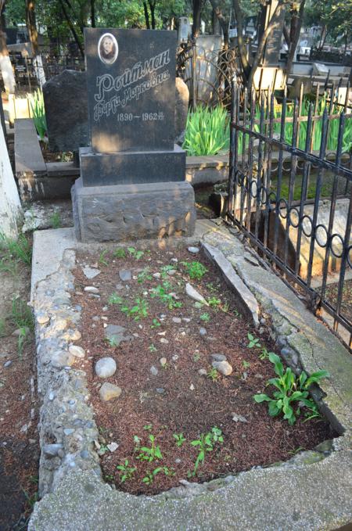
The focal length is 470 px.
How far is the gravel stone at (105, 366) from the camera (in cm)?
263.9
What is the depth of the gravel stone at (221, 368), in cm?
269.5
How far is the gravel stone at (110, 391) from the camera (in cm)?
248.0
